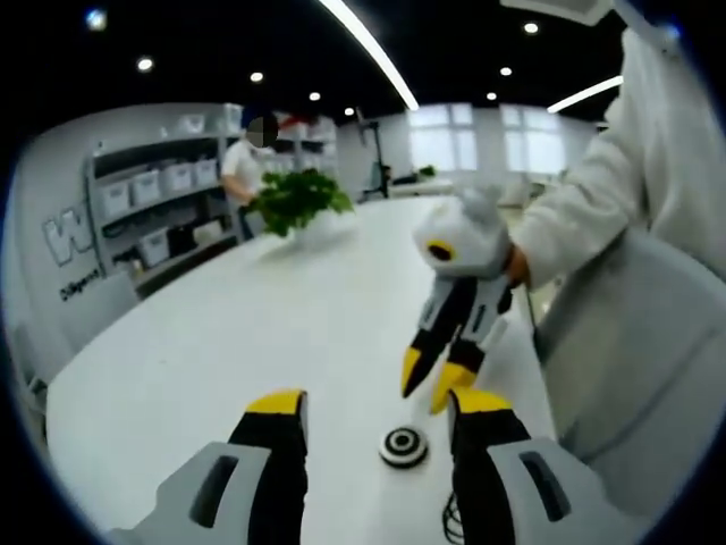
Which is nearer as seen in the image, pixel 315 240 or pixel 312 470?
pixel 312 470

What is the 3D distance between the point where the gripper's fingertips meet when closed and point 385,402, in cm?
14.4

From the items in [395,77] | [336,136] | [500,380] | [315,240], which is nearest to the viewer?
[500,380]

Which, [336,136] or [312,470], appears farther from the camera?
[336,136]

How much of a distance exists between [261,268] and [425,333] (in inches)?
25.77

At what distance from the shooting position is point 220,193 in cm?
245.3

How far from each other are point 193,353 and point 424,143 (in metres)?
5.27

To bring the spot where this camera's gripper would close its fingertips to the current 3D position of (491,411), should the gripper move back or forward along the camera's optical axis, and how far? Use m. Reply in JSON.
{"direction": "back", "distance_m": 0.039}

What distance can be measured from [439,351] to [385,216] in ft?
3.52

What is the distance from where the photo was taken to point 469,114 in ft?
12.68

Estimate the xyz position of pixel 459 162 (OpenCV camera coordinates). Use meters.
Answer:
(1.819, -2.408, 4.350)

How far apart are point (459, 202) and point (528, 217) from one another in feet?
0.40

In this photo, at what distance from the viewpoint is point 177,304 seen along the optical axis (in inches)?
21.82

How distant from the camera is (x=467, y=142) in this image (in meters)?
4.13

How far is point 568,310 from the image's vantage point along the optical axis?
0.23 metres

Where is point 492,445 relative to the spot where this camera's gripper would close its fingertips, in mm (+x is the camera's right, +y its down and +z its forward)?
(34, -7, -60)

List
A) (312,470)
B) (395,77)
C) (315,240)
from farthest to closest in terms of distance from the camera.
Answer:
(395,77) > (315,240) > (312,470)

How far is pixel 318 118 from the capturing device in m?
3.93

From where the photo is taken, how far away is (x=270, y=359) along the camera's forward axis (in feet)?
1.06

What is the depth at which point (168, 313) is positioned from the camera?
1.661 feet

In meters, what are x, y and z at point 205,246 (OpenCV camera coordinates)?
(-1.586, -0.310, 1.899)

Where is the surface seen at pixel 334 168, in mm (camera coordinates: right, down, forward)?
(-730, -2135, 4274)

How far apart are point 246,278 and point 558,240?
0.74 metres

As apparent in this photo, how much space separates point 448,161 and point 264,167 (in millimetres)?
4153

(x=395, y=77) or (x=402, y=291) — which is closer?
(x=402, y=291)

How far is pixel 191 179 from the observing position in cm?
159.5

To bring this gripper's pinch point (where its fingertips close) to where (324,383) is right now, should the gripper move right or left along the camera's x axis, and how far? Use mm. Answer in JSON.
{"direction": "left", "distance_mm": 61}
